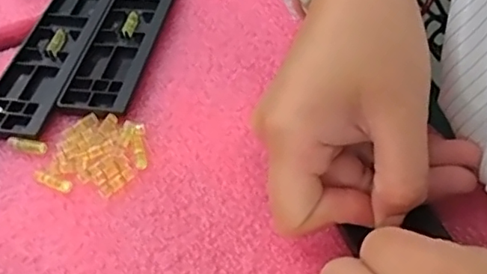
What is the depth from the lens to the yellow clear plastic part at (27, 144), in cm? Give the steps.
Edges: (6, 142), (47, 149)
Actual span across the line of sight ≈ 2.3 cm
Span in pixels = √((47 - 6)² + (149 - 142)²) = 42 px
Focal length ≈ 570 px
Distance from the camera = focal length · actual span / span in pixels = 570 · 2.3 / 42 = 31.2 cm
